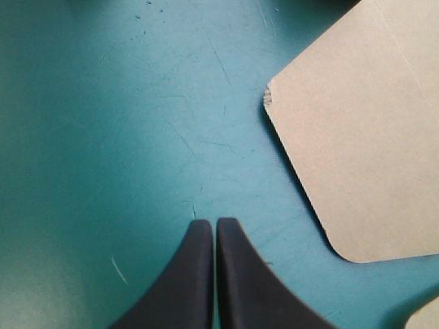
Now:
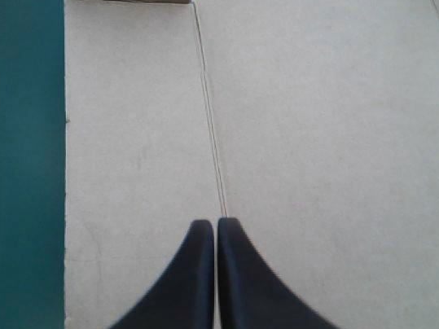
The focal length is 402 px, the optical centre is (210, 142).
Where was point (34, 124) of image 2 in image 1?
out of view
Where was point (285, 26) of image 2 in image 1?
out of view
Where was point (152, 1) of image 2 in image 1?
out of view
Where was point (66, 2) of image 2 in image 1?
out of view
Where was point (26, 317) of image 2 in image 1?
out of view
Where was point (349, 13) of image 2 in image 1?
out of view
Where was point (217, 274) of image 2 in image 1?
on the gripper
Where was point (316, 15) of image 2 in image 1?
out of view
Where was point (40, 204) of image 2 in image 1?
out of view
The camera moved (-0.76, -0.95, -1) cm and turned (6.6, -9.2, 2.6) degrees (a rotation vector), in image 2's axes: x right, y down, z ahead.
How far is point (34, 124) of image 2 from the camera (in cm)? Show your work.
Match in image 1: out of view, so can't triangulate
Estimated depth ≈ 31.0 cm
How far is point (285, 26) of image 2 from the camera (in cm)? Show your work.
Match in image 1: out of view, so can't triangulate
Estimated depth ≈ 31.5 cm
